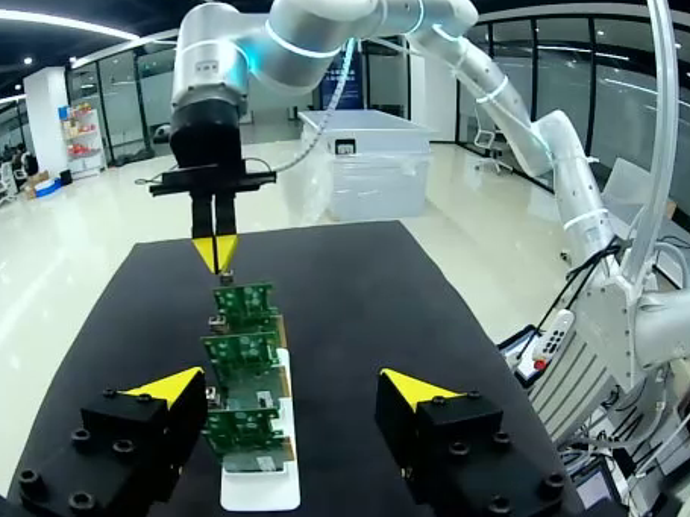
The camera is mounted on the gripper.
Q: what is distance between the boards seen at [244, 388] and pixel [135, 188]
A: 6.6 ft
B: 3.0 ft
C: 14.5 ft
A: C: 14.5 ft
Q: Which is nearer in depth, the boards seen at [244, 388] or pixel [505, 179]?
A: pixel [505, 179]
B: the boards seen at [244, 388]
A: B: the boards seen at [244, 388]
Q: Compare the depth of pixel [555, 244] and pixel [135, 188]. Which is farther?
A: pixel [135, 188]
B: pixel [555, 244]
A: A: pixel [135, 188]
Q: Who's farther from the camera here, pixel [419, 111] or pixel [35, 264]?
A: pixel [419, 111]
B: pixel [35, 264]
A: A: pixel [419, 111]
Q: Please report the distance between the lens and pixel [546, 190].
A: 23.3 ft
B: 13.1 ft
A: B: 13.1 ft
